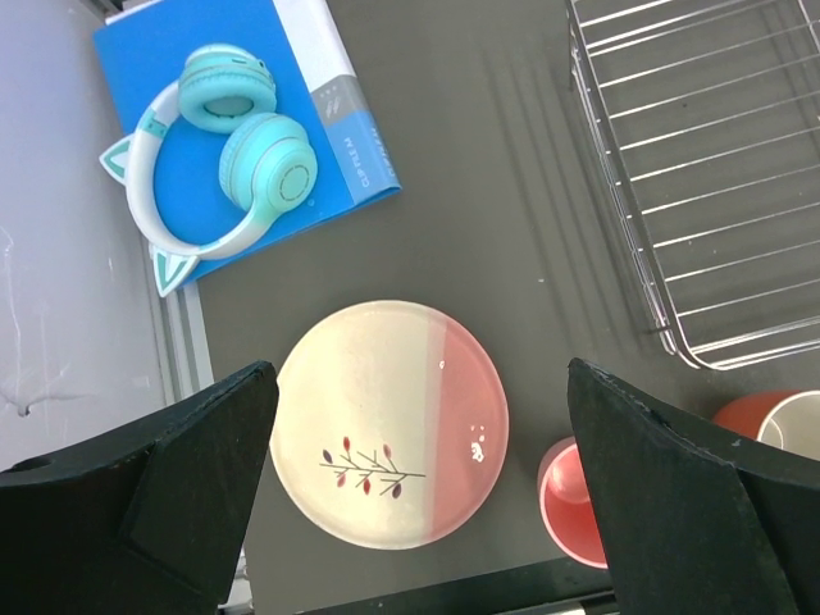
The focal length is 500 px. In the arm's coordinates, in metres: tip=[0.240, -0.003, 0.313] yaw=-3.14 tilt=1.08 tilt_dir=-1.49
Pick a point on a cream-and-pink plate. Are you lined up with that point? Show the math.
Cream-and-pink plate: at (391, 423)
Spot straight below the gripper: (471, 399)
Gap right in the picture: about -0.069 m
Gap up in the picture: about -0.021 m
Picture right, in the arm's axes = (cos(yaw), sin(yaw)) = (cos(-3.14), sin(-3.14)) = (-1.000, -0.002)
Picture up, in the arm's axes = (-sin(yaw), cos(yaw)) = (0.002, -1.000)
Move = gap right * picture right + gap up * picture up = -0.069 * (-1.000, -0.002) + (-0.021) * (0.002, -1.000) = (0.069, 0.021) m
Goal = tip + move = (0.240, -0.003) + (0.069, 0.021) = (0.309, 0.018) m
Length of the move = sqrt(0.069^2 + 0.021^2) = 0.072 m
Lined up (within 0.02 m)? 0.072 >= 0.02, so no
